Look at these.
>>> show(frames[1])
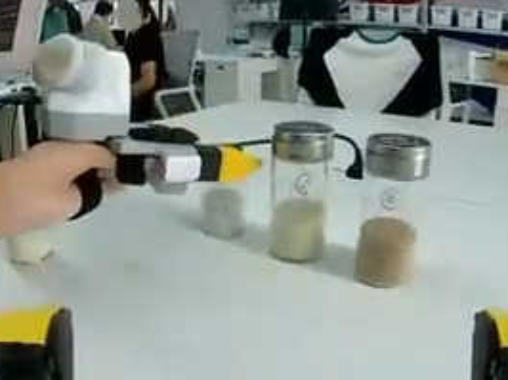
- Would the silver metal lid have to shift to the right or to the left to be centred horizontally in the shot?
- Left.
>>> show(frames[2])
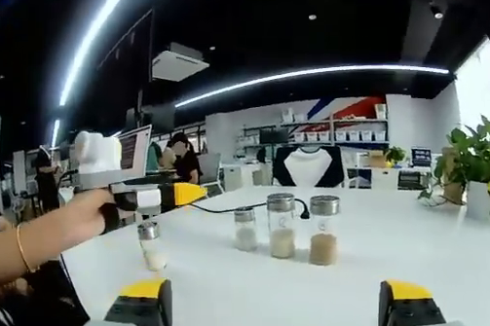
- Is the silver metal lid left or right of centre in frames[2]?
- Right.
